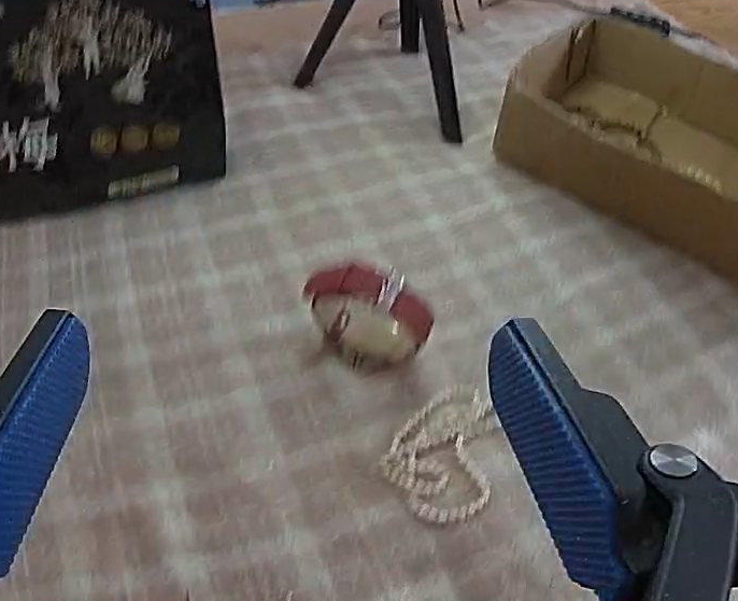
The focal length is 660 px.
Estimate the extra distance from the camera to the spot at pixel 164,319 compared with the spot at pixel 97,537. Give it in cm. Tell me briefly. Roughly 8.4 cm farther from the camera.
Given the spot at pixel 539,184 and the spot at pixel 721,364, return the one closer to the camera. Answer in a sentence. That's the spot at pixel 721,364.
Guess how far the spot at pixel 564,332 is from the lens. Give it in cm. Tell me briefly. 36.0 cm, roughly.
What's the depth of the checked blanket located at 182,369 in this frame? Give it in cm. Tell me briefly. 32.6 cm, roughly.
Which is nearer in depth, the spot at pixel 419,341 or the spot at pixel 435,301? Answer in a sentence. The closer one is the spot at pixel 419,341.
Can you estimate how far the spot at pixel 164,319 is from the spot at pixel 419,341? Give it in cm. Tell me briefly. About 13.7 cm, straight-line.
